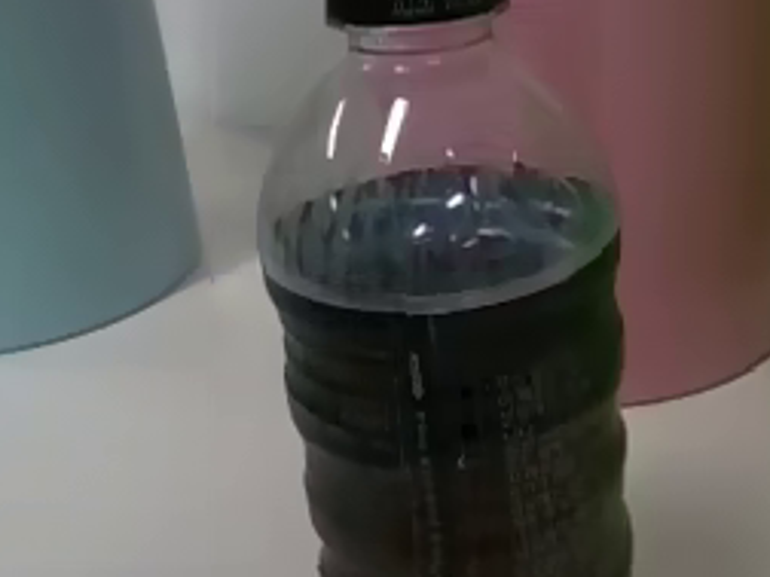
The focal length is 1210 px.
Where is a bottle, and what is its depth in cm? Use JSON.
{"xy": [438, 264], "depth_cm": 20.1}
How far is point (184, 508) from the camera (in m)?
0.361
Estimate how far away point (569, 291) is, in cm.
21.1
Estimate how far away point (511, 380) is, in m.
0.210
